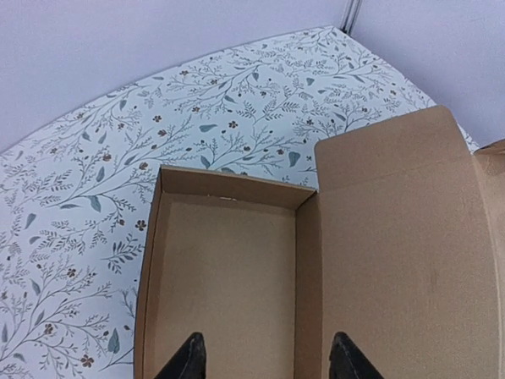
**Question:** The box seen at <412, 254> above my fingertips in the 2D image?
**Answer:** yes

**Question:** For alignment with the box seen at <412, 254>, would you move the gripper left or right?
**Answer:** right

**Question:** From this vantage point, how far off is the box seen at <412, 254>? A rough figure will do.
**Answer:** ~0.24 m

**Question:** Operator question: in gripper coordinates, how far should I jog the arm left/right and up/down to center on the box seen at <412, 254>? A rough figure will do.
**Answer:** right: 0.13 m; down: 0.06 m

